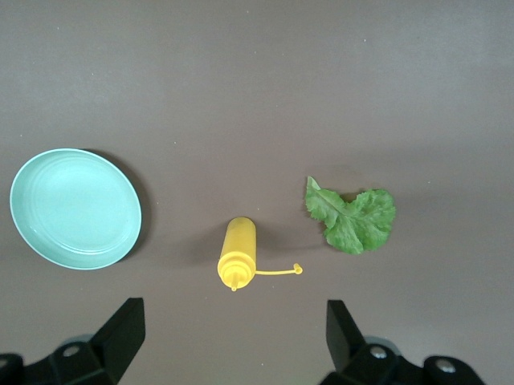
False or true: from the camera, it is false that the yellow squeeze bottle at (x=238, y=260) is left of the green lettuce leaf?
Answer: false
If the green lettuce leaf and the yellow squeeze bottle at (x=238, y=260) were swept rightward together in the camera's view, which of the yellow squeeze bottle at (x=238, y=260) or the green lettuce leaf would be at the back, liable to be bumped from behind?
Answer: the yellow squeeze bottle
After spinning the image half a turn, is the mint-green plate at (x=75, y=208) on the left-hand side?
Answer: no
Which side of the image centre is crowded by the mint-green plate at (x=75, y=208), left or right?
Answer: left
